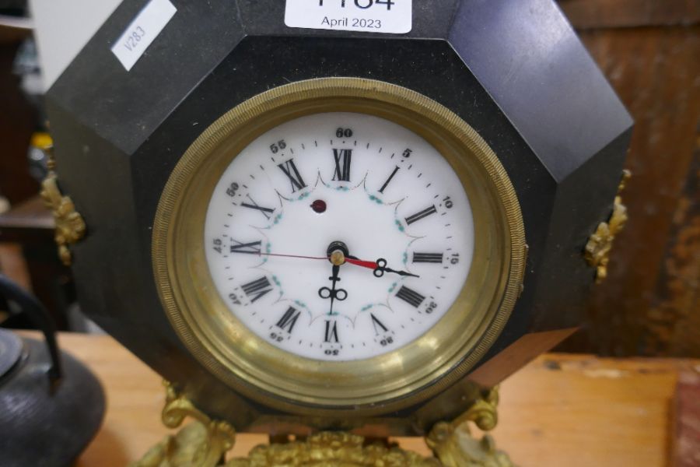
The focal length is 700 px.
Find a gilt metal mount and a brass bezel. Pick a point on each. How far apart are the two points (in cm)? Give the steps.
Gilt metal mount: pixel (607, 234), depth ≈ 23.6 cm
Brass bezel: pixel (338, 377), depth ≈ 25.3 cm
Offset across the image ≈ 10.4 cm
Depth offset = 25.3 - 23.6 = 1.7 cm
Distance = √(offset across the image² + depth offset²) = √(10.4² + 1.7²) = 10.5 cm
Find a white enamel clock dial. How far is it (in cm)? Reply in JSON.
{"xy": [347, 217], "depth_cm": 23.6}
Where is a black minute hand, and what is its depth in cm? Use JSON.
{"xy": [377, 267], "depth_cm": 24.2}
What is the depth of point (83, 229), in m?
0.237
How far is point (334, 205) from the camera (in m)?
0.234
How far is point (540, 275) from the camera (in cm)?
23.4
